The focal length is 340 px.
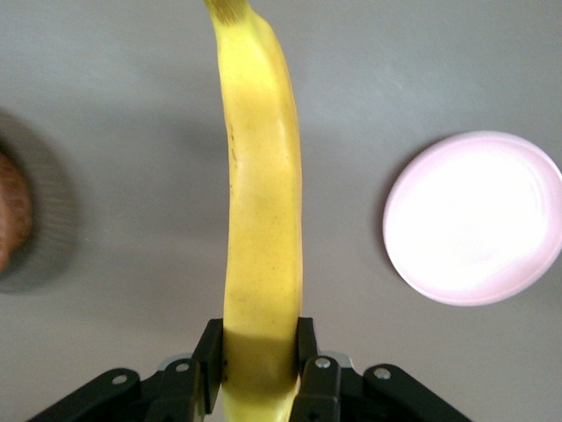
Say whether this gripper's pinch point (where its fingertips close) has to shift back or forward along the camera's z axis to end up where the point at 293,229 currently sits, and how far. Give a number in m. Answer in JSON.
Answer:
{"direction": "back", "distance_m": 0.027}

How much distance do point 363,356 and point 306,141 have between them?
11.69 inches

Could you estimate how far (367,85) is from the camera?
0.37 meters

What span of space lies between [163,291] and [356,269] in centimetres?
25.6

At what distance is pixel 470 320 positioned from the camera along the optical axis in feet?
1.42

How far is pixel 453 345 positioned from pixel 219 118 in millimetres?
415

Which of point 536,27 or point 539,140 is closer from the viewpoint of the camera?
point 536,27

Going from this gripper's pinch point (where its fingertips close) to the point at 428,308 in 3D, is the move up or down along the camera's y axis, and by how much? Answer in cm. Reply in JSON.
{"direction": "down", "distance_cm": 6.3}

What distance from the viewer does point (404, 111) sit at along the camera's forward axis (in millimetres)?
374

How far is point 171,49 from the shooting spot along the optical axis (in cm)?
37.5

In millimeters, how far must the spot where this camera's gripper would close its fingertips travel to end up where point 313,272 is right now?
274

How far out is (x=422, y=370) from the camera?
458 millimetres

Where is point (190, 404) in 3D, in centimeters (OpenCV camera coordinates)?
(-2.5, 5.1, 9.0)

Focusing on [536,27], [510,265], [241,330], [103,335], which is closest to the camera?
[241,330]

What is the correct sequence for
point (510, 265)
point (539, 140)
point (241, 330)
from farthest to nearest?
point (510, 265) > point (539, 140) > point (241, 330)

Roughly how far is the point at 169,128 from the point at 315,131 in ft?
0.56

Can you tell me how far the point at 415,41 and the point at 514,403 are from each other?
0.49 m

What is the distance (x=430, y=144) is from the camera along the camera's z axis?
0.38 metres

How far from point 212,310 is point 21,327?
0.29 metres

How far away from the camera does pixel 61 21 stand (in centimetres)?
37.6

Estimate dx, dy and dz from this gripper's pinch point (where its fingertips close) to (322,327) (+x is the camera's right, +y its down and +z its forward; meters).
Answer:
(0.063, 0.093, 0.288)

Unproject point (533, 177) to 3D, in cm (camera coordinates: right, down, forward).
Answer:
(27.6, -3.9, 37.2)

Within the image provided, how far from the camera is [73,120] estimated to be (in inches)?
15.88

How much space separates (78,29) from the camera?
0.38 m

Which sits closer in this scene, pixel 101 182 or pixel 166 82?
pixel 166 82

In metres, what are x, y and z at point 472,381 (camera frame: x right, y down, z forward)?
(0.257, 0.228, 0.456)
